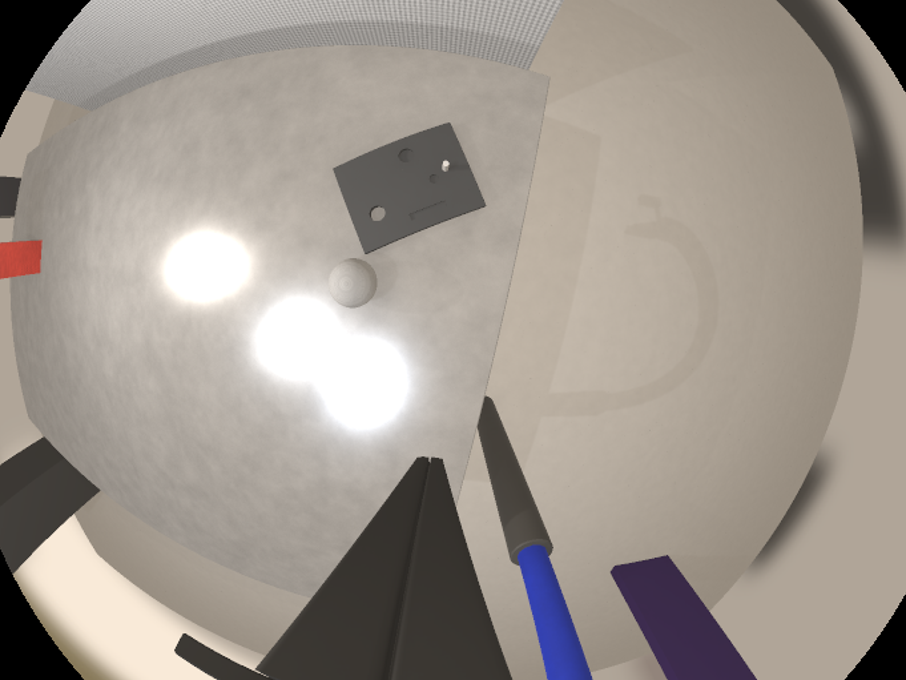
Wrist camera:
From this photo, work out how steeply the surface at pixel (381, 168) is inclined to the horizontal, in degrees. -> Approximately 0 degrees.
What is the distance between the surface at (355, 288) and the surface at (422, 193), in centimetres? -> Approximately 15.3 centimetres.
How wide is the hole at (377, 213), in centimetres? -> Approximately 2.1 centimetres.
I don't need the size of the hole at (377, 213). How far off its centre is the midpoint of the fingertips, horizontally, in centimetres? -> Approximately 16.6 centimetres.
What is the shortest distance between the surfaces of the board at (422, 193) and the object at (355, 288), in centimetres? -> Approximately 1.4 centimetres.
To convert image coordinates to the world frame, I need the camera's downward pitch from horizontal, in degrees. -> Approximately 78 degrees.
